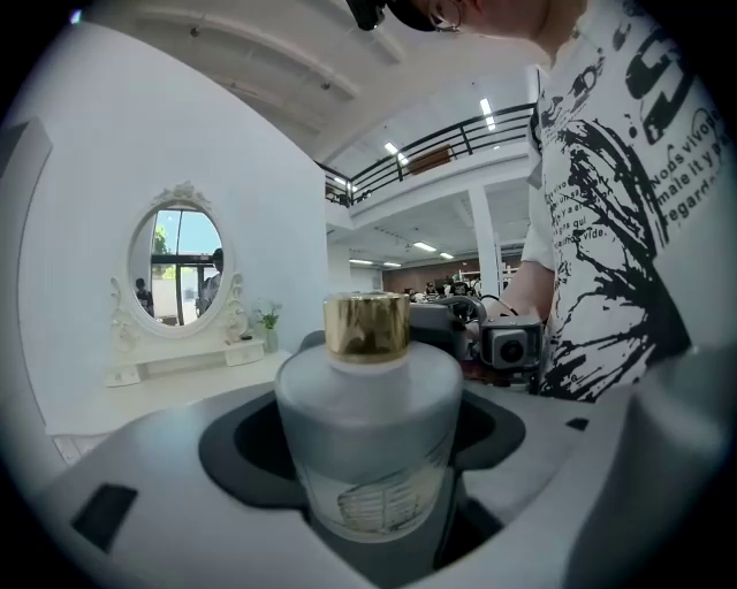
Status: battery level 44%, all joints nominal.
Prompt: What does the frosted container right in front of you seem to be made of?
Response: Frosted glass or plastic.

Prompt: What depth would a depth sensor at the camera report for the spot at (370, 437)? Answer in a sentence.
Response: The depth is 0.06 m.

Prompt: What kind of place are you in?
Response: I'm in a large white indoor space with an upper level behind a black railing.

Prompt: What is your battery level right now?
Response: 44%.

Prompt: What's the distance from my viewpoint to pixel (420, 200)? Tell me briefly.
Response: Approximately 2.51 m.

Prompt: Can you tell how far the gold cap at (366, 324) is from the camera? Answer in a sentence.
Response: I'd estimate 0.08 m.

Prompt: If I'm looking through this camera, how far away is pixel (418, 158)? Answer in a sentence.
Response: The depth is 2.57 m.

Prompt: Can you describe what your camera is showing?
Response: A frosted bottle with a shiny gold cap is close in front of me, with an ornate oval mirror on a white wall to the left and a person in a black-and-white printed shirt to the right.

